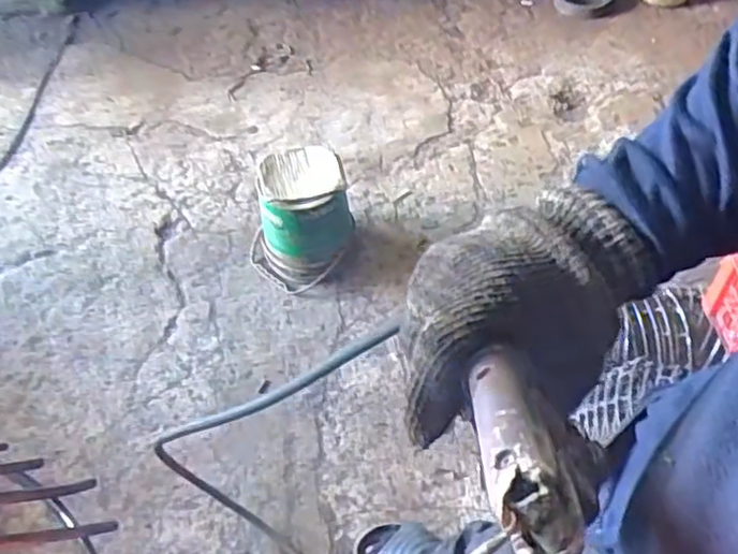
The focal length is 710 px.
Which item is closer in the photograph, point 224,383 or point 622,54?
point 224,383

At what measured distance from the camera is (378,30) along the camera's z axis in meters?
2.085

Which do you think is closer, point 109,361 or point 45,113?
point 109,361

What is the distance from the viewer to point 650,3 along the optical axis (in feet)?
6.572

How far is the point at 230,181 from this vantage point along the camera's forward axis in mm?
1696

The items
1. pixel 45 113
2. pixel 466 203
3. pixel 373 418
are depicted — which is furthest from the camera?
pixel 45 113

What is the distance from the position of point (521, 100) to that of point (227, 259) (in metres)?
0.884

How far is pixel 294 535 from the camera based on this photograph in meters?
1.187

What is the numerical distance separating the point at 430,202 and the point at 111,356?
0.774 m

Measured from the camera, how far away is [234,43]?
2022 millimetres

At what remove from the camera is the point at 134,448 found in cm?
128.9

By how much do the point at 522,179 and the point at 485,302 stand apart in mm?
1401

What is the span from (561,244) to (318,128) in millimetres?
1532

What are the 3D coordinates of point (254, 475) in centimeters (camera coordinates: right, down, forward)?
(-20.2, 35.1, 126.4)

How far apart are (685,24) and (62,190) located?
5.627ft

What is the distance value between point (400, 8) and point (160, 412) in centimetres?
140.1

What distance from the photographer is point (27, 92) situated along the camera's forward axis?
73.81 inches

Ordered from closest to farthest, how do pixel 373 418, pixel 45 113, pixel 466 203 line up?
pixel 373 418 → pixel 466 203 → pixel 45 113

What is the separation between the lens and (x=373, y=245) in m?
1.607

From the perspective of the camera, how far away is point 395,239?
1.625 metres

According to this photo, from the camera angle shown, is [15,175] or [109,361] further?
[15,175]

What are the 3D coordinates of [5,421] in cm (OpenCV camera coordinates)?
(-67.4, 26.8, 132.3)

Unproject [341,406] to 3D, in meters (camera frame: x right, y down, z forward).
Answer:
(-0.052, 0.244, 1.346)
